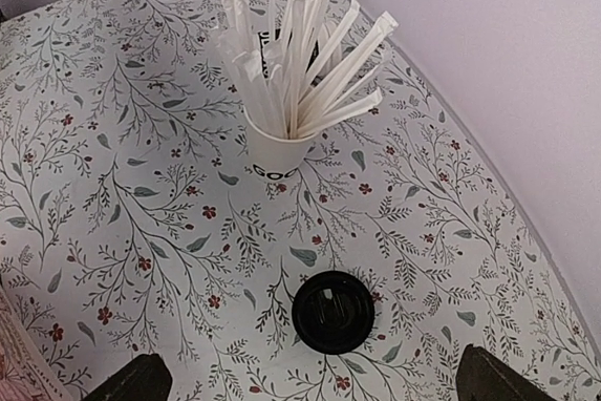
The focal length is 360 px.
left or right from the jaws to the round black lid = Right
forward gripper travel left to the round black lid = 23 cm
